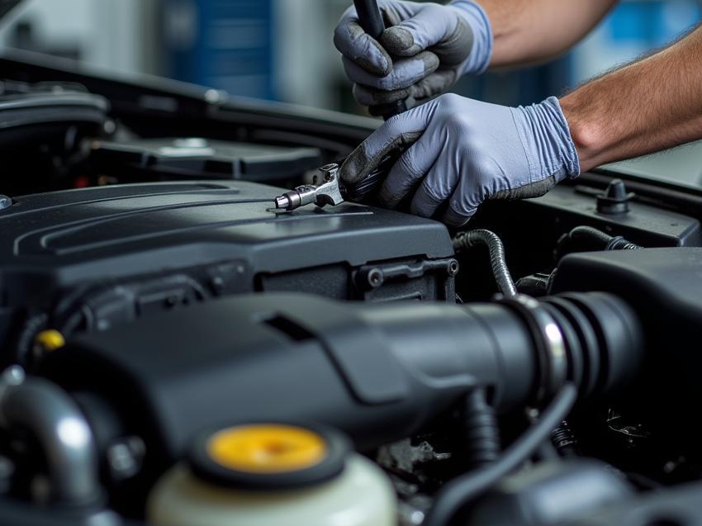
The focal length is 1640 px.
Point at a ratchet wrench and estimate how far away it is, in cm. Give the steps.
Pixel: (333, 188)
Edges: (275, 203), (390, 170)
Apparent span = sqrt((390 - 275)^2 + (203 - 170)^2) = 120 px
Physical span ≈ 10.4 cm
Distance = focal length * physical span / apparent span = 1640 * 10.4 / 120 = 142.1 cm
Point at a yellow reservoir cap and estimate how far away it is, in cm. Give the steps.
Pixel: (267, 448)
Edges: (206, 447), (328, 449)
Apparent span = sqrt((328 - 206)^2 + (449 - 447)^2) = 122 px
Physical span ≈ 7.2 cm
Distance = focal length * physical span / apparent span = 1640 * 7.2 / 122 = 96.8 cm
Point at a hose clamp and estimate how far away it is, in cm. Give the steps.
Pixel: (543, 343)
Edges: (528, 296), (557, 390)
Apparent span = sqrt((557 - 528)^2 + (390 - 296)^2) = 98 px
Physical span ≈ 6.9 cm
Distance = focal length * physical span / apparent span = 1640 * 6.9 / 98 = 115.5 cm
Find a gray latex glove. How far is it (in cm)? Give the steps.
Pixel: (467, 155)
Edges: (341, 168), (572, 144)
Apparent span = sqrt((572 - 341)^2 + (168 - 144)^2) = 232 px
Physical span ≈ 20.8 cm
Distance = focal length * physical span / apparent span = 1640 * 20.8 / 232 = 147.0 cm
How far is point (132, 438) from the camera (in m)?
0.99
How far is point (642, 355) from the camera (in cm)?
118.4
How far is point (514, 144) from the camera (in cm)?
148.9
